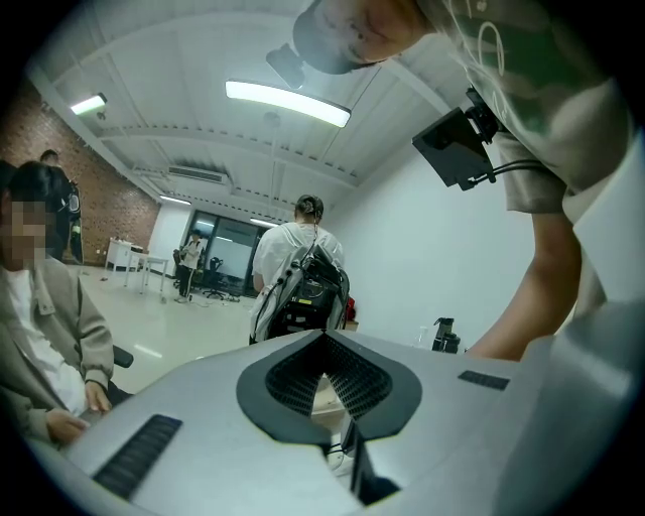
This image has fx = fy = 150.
1. Depth of the spot at pixel (278, 215) from the viewer, in metres? Round it.
It's 3.5 m away.
2. Depth of the spot at pixel (206, 226) from the viewer, in metres? Round it.
3.2 m, roughly.
3. How far away from the viewer does the spot at pixel (342, 210) sit, in metres? Round it.
Depth: 2.5 m.
